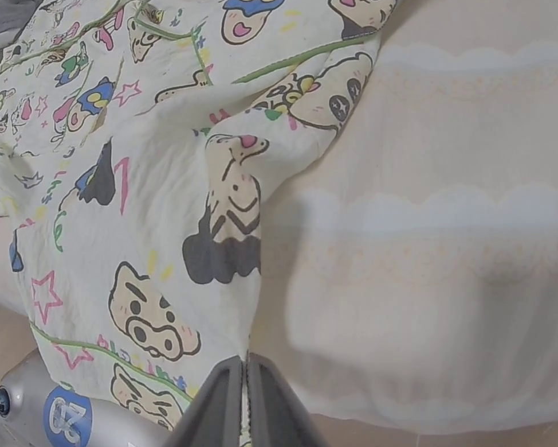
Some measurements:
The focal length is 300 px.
### Which of pixel [297, 107] and pixel [266, 373] is the camera farther from?
Pixel [297, 107]

### How far away from the viewer does pixel [286, 160] sit (centimetres)?
10.7 cm

### Is pixel [320, 139] at less than 7 cm from the camera?
No

### From the camera's viewpoint, is pixel [462, 107] closer in than pixel [161, 29]?
Yes

